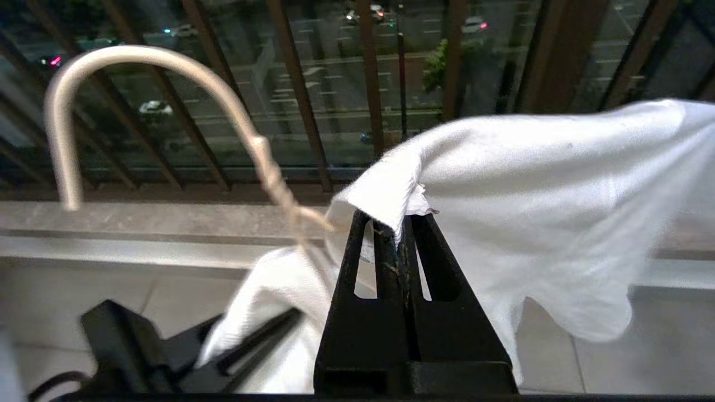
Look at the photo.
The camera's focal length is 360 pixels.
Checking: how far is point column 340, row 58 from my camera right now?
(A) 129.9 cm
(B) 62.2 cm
B
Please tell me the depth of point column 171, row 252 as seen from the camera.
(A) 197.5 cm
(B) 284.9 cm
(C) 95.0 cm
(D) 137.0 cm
C
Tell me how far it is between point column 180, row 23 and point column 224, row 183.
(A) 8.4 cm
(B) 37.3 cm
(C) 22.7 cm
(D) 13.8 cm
B
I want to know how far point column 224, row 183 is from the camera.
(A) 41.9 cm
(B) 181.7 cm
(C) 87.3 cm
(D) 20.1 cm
C
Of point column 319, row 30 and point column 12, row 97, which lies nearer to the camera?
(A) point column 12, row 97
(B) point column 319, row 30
B
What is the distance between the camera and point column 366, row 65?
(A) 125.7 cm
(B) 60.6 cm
B
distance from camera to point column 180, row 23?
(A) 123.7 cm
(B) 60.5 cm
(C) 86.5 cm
B
